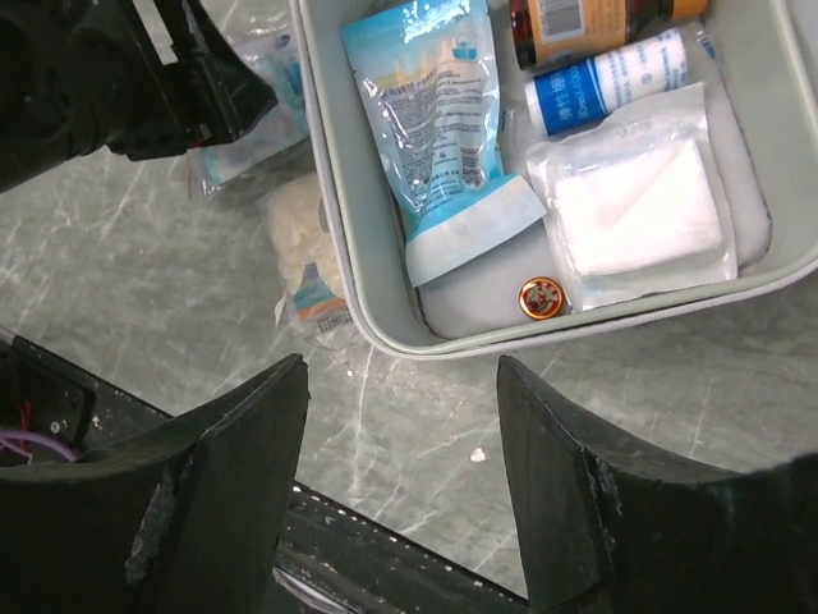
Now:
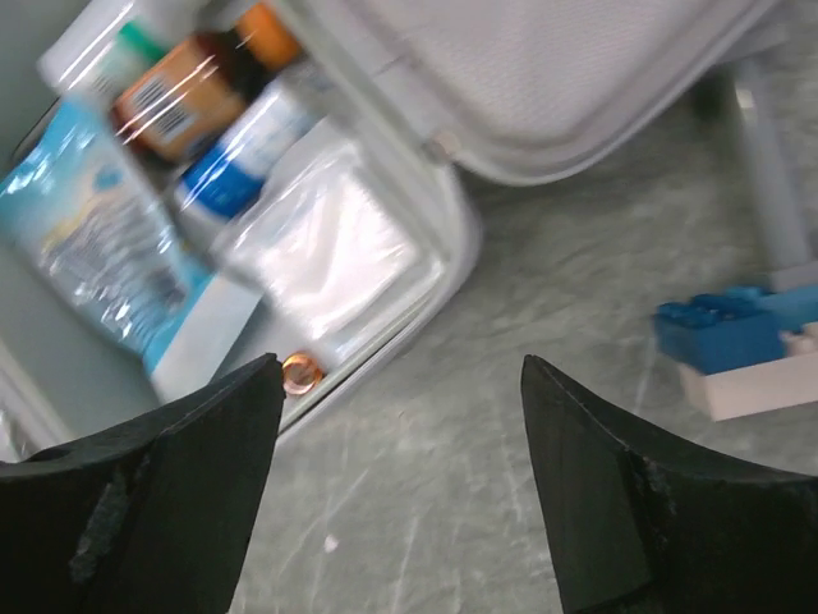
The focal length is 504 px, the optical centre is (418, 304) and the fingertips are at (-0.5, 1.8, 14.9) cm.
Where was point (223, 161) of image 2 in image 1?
[586, 79]
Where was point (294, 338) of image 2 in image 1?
[555, 263]
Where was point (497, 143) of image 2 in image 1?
out of view
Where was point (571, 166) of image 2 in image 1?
out of view
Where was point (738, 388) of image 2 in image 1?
out of view
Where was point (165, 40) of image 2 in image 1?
out of view
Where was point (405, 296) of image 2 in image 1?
[681, 274]
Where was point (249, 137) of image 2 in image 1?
[625, 69]
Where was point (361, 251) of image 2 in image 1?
[663, 214]
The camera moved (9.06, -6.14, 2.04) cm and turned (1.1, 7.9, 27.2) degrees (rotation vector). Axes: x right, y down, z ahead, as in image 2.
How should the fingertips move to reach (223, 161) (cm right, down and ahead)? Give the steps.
Match in image 1: (586, 79)
Lens distortion: small
Corrected for the turn = (586, 79) rotated by (-1.1, -7.9, -27.2) degrees = (399, 60)
Disparity in x = 399 − 223 = 176 px
Pixels from centre = 399 − 418 = -19 px
Depth = (focal length × move right − pixels from centre × move ahead) / disparity = (504 × 9.06 − (-19) × 2.04) / 176 = (4566.24 − (-38.76)) / 176 = 4605 / 176 = 26.2 cm
Right of the camera ≈ -10.3 cm
Down from the camera ≈ -7.5 cm
Offset = (right, down, depth) − fingertips = (-10.3, -7.5, 26.2) − (-0.5, 1.8, 14.9) = (-9.8, -9.3, 11.3) cm
Between the fingers? no
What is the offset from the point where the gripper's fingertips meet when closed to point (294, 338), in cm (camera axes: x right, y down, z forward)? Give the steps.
Match in image 1: (555, 263)
Lens distortion: small
Corrected for the turn = (555, 263) rotated by (-1.1, -7.9, -27.2) degrees = (454, 233)
Disparity in x = 454 − 294 = 160 px
Pixels from centre = 454 − 418 = 36 px
Depth = (focal length × move right − pixels from centre × move ahead) / disparity = (504 × 9.06 − 36 × 2.04) / 160 = (4566.24 − 73.44) / 160 = 4492.8 / 160 = 28.1 cm
Right of the camera = (x − centre x) × depth / focal length = (294 − 418) × 28.1 / 504 = -6.9 cm
Down from the camera = (y − centre y) × depth / focal length = (338 − 304) × 28.1 / 504 = 1.9 cm
Offset = (right, down, depth) − fingertips = (-6.9, 1.9, 28.1) − (-0.5, 1.8, 14.9) = (-6.4, 0.1, 13.2) cm
Between the fingers? no
